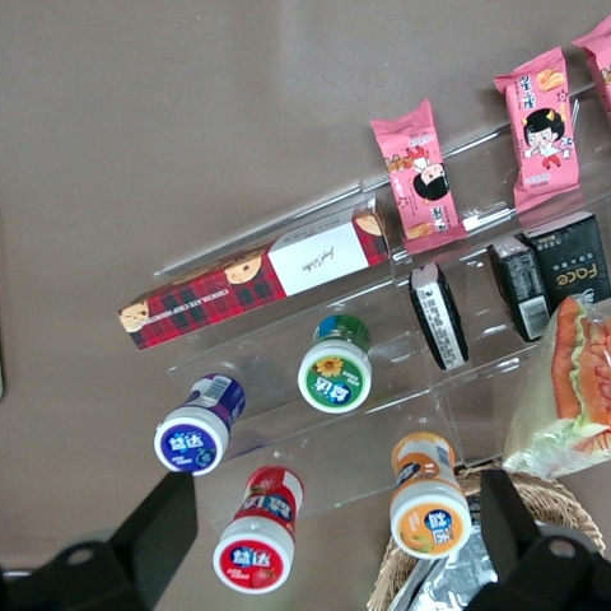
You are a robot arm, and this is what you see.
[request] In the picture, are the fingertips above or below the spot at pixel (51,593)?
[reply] Above.
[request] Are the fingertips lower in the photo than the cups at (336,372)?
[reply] Yep.
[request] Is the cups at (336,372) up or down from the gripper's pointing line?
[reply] Down.
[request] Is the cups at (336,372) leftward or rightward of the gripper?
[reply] Left.
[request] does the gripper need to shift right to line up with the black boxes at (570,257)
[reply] Yep.
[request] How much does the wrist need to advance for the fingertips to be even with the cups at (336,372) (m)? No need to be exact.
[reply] 0.21 m.
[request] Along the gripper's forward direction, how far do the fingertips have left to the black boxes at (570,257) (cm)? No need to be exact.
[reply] 24 cm.
